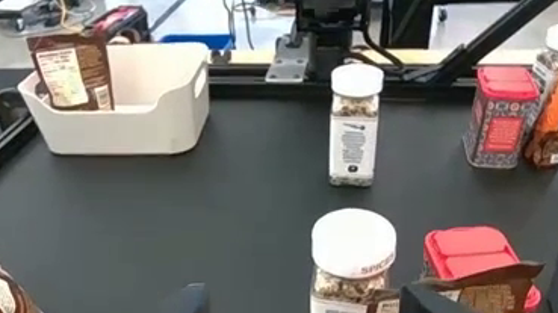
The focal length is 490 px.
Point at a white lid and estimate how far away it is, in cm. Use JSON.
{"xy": [353, 233], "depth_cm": 26.6}
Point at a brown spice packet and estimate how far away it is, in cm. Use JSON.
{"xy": [490, 291], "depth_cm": 22.9}
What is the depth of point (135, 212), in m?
0.475
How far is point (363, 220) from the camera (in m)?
0.272
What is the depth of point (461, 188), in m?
0.470
